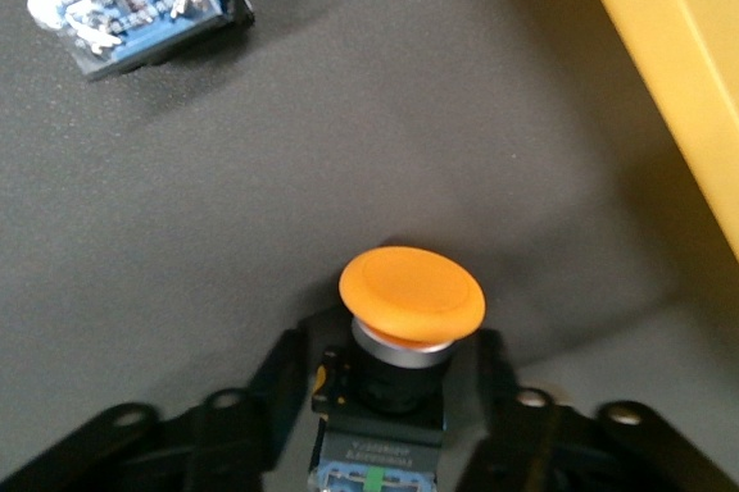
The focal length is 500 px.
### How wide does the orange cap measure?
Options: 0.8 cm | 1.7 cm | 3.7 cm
3.7 cm

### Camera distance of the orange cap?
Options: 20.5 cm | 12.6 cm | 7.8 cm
12.6 cm

